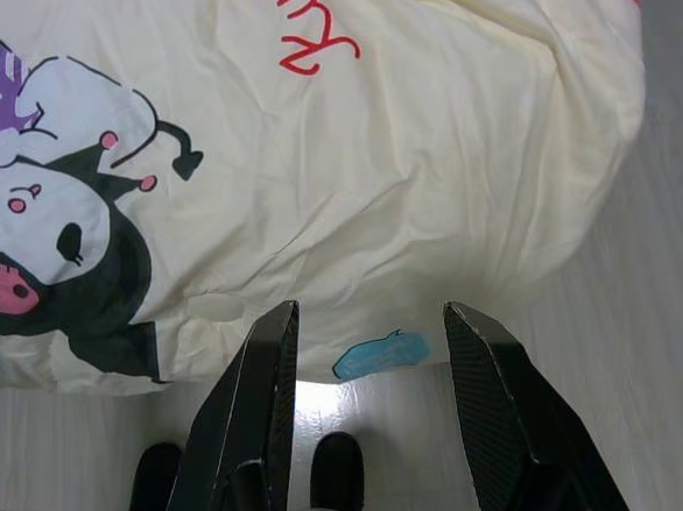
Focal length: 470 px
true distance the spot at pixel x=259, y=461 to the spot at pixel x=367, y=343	29.6 centimetres
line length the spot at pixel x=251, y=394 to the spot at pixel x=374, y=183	21.1 centimetres
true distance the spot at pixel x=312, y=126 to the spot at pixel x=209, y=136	6.1 centimetres
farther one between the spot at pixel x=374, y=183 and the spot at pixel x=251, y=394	the spot at pixel x=374, y=183
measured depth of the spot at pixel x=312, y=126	27.6 centimetres
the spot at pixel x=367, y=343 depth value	36.0 centimetres
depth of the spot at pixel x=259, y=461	6.9 centimetres
